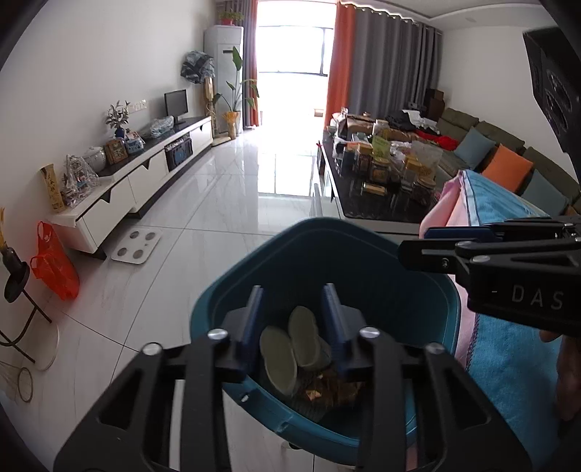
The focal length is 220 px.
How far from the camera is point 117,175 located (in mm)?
1086

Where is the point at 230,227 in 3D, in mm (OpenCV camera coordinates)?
(-389, -54, 1366)

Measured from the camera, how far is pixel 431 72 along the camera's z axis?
2481 millimetres

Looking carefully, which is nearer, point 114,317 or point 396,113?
point 114,317

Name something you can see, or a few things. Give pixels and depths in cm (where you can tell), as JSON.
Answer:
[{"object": "TV cabinet", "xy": [138, 181], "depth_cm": 132.9}, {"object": "teal trash bin", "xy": [327, 227], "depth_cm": 21.7}, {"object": "dark coffee table", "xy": [363, 203], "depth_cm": 82.5}, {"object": "scale", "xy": [136, 247], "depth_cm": 114.3}, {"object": "orange bag", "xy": [55, 261]}]

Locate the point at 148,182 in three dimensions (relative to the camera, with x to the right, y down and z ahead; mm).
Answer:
(-1126, -414, 1454)

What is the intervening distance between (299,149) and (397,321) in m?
2.719

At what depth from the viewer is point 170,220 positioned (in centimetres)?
138.4

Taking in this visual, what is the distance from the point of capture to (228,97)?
2.749 m

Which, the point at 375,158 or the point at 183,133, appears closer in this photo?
the point at 375,158

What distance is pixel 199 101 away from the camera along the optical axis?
259.0cm

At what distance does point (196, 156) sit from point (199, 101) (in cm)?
107.9

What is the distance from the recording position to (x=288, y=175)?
6.700 feet

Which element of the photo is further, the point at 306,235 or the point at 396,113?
the point at 396,113

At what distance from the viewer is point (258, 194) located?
1710 millimetres

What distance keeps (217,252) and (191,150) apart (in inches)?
59.65

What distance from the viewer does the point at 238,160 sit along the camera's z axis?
2318 millimetres

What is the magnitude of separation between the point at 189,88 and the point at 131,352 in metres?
3.053
